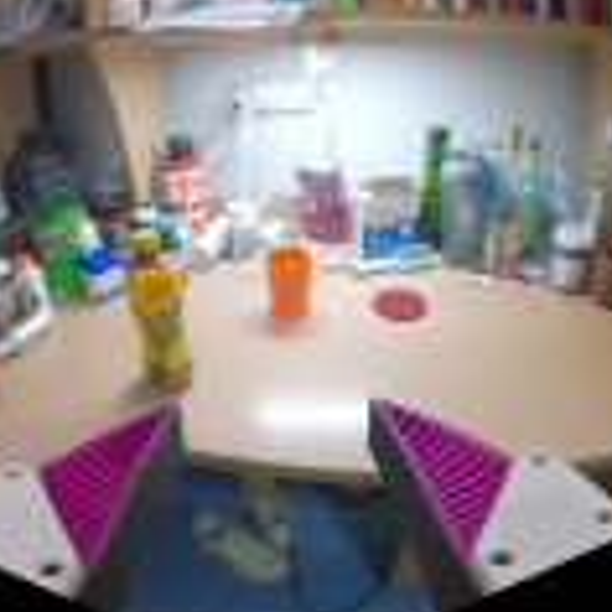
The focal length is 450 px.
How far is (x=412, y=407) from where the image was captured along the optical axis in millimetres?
538

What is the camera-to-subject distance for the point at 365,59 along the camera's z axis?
2.972 feet

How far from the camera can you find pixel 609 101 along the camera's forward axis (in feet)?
2.34

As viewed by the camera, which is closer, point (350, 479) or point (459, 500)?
point (459, 500)

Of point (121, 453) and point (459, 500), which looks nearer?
point (459, 500)

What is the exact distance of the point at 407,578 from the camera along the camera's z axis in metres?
0.93

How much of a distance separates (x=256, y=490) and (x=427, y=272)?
2.584ft

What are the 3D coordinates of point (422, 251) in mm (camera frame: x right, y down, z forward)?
(231, -102, 871)

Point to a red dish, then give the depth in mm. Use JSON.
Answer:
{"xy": [401, 303], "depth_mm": 744}

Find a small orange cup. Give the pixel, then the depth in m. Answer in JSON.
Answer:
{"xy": [287, 282], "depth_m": 0.681}

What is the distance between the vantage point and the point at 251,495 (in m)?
1.20

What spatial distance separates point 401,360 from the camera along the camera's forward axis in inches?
24.39

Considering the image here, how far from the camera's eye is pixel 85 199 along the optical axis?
96.4 cm

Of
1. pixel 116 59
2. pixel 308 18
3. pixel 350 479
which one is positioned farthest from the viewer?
pixel 116 59

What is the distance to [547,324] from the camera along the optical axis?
0.66 meters

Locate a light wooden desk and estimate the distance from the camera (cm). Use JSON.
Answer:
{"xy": [318, 381], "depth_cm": 58.7}

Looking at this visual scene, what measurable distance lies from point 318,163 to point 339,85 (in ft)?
0.64

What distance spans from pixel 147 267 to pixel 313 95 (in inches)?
26.80

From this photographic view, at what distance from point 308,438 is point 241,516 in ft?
2.85

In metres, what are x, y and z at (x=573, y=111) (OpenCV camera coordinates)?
(0.656, -0.433, 0.876)
